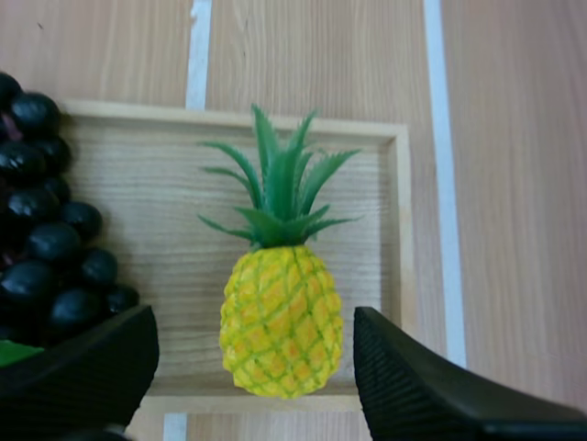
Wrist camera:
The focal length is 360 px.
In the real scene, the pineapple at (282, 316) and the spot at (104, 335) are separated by 7.1cm, point to point.
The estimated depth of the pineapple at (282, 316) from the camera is 14.3cm.
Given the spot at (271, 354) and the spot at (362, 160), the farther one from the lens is the spot at (362, 160).
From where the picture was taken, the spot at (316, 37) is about 24.2cm away.
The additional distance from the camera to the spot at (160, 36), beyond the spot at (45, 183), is 5.4cm.
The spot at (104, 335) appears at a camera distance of 8.8cm.
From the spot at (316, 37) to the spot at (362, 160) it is 9.5cm.
